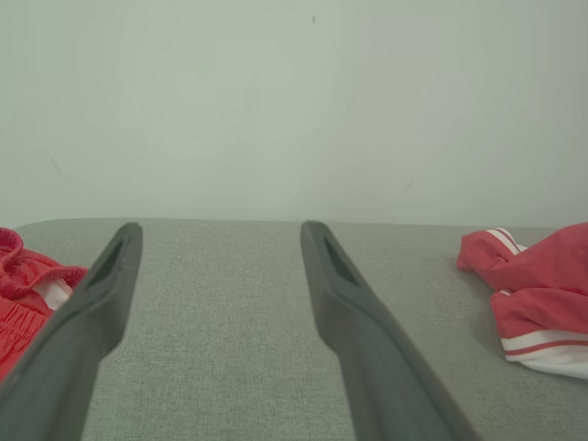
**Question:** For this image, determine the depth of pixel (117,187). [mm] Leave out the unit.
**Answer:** 614

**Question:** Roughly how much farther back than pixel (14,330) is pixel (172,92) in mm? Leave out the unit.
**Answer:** 346

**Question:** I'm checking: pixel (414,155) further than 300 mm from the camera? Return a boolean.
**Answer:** True

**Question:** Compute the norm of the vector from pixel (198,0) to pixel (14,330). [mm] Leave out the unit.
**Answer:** 499

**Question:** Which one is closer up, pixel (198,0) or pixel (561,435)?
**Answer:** pixel (561,435)

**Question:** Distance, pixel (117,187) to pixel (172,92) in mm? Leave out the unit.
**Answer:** 186

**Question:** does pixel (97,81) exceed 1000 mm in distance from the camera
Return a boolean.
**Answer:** False

